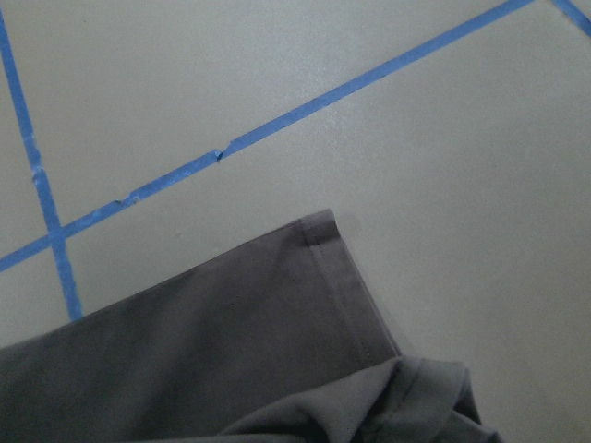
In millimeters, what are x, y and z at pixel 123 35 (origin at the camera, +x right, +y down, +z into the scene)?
(-146, -156, 360)

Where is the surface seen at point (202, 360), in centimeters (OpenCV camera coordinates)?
(-5.5, 8.2, 25.1)

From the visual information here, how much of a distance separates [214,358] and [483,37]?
28.4 cm

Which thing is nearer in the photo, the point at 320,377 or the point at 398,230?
the point at 320,377

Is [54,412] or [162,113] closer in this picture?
[54,412]

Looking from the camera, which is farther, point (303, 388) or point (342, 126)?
point (342, 126)

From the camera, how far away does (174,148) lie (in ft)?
1.01

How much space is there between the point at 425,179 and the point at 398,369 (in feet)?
0.39

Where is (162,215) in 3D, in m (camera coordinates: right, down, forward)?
(-0.091, -0.003, 0.290)

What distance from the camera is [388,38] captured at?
0.32 meters

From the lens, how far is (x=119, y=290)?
0.27m

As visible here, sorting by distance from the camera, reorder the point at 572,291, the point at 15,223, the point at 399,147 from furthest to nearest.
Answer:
the point at 15,223, the point at 399,147, the point at 572,291

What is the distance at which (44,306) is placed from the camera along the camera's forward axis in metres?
0.28

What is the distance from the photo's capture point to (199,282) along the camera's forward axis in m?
0.27

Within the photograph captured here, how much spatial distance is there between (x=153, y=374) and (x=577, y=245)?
0.26m

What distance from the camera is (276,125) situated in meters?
0.30

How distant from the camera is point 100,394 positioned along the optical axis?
25.2cm

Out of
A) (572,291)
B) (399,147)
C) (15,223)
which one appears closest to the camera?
(572,291)

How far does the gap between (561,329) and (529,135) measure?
121 mm

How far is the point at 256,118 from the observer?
1.012 feet

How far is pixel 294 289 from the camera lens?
25.8 centimetres

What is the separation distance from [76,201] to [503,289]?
28.6 centimetres

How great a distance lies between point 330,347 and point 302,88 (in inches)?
7.23
